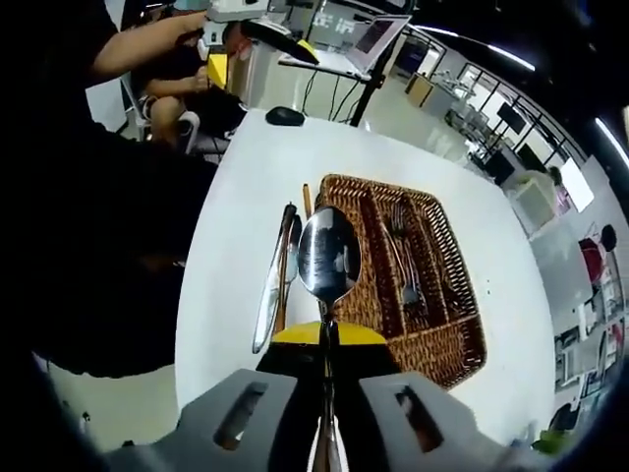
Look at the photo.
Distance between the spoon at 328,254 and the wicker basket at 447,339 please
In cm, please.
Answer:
29 cm
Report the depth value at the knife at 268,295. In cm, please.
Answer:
25 cm
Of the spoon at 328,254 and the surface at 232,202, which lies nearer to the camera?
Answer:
the spoon at 328,254
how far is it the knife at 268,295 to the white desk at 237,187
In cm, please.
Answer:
19 cm
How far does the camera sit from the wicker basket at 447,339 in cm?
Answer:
27 cm
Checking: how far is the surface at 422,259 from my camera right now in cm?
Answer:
32 cm
